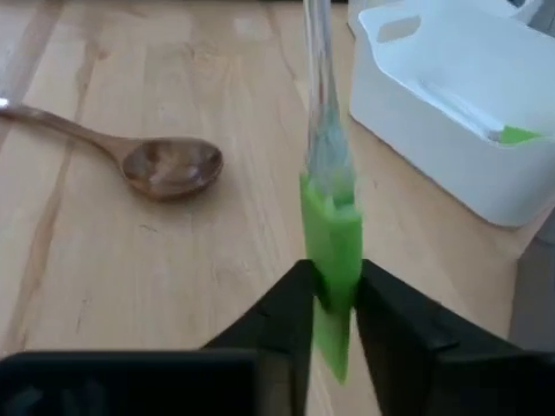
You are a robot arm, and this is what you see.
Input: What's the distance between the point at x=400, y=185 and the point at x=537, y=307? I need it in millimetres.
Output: Around 126 millimetres.
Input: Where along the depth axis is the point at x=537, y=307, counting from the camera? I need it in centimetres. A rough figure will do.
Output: Looks like 18 centimetres.
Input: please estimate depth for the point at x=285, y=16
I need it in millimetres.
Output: Approximately 483 millimetres.
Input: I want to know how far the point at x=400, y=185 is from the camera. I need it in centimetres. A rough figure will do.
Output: Roughly 28 centimetres.
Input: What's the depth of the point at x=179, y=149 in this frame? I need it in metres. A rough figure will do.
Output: It's about 0.26 metres away.
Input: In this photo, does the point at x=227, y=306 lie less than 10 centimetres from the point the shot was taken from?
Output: No.
